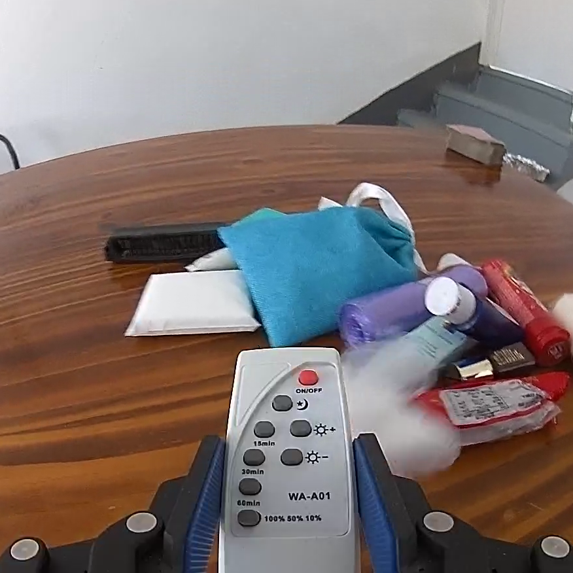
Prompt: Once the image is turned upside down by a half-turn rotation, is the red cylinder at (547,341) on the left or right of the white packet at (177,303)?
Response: left

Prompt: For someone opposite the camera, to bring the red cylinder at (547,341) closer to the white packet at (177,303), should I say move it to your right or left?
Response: right

